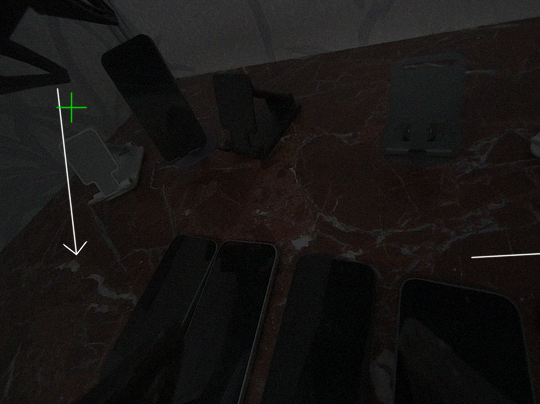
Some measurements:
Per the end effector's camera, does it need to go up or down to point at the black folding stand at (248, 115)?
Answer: up
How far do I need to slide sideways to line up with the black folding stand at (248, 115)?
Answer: 48 mm left
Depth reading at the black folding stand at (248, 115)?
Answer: 305 mm
